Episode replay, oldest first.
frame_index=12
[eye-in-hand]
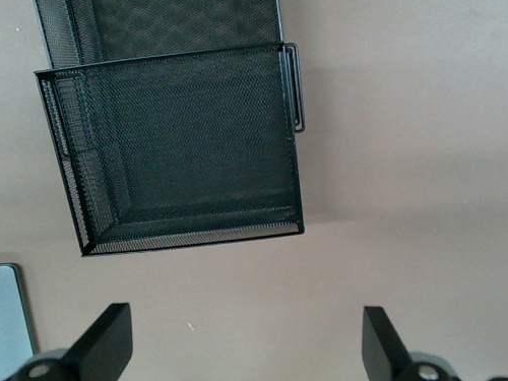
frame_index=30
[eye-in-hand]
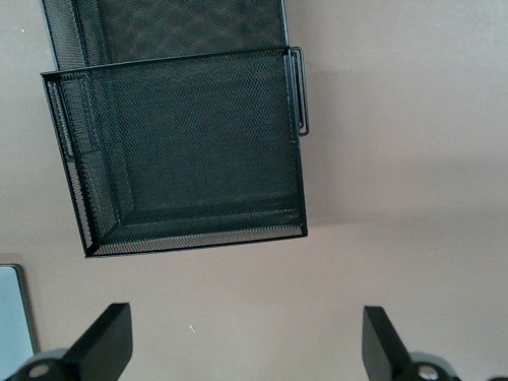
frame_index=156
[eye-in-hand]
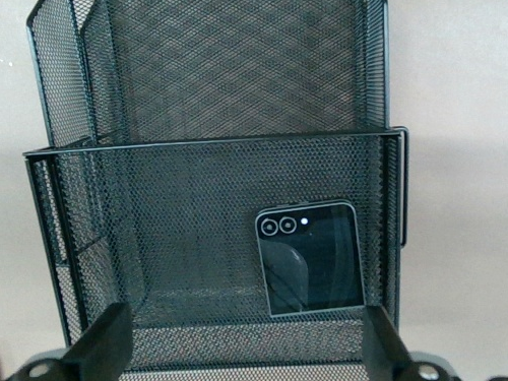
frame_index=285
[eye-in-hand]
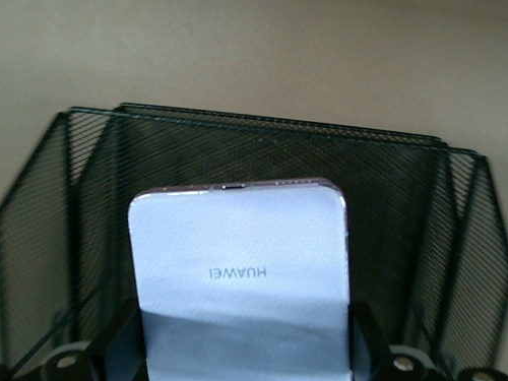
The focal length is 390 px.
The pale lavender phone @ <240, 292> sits 138 millimetres from the camera.
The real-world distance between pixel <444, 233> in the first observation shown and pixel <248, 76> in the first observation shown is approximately 365 millimetres.
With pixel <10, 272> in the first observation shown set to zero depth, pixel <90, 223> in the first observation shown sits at -164 millimetres.
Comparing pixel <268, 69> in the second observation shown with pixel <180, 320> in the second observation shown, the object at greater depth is pixel <180, 320> in the second observation shown.
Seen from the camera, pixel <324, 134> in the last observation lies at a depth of 279 millimetres.
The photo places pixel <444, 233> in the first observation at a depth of 568 millimetres.
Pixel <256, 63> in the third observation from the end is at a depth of 514 millimetres.
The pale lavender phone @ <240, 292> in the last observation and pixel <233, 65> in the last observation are 190 millimetres apart.
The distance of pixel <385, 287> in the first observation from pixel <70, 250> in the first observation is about 481 millimetres.
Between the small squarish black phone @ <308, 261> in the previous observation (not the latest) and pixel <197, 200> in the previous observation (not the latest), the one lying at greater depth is pixel <197, 200> in the previous observation (not the latest).
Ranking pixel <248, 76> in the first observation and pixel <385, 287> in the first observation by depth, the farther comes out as pixel <385, 287> in the first observation.
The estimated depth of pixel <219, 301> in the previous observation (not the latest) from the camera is 441 millimetres.
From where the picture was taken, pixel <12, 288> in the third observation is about 470 millimetres away.
